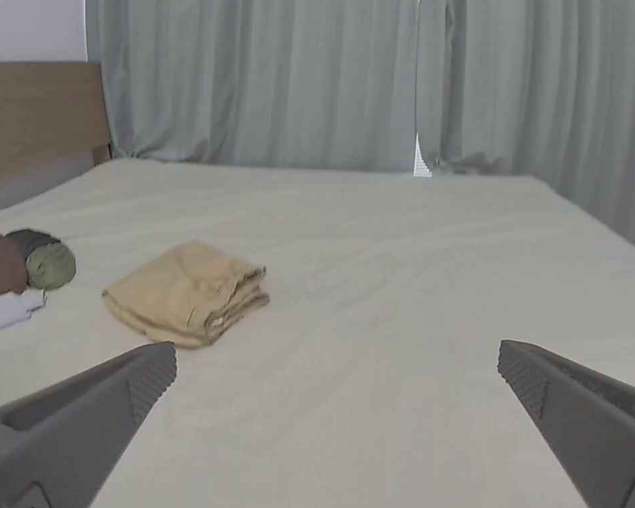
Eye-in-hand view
How far does the surface at 562,343 lie from the point of view of this shot? Tell me briefly.
Depth: 19.2in.
Give the depth of the surface at 248,224 relative to the camera. Tell me briefly.
It's roughly 36.4in from the lens.
Between the surface at 248,224 and the surface at 342,273, how far is it? Tell me briefly.
It comes to 13.3in.
I'd like to know which is nearer the camera: the surface at 442,353 or the surface at 342,273. Tell me briefly.
The nearer one is the surface at 442,353.
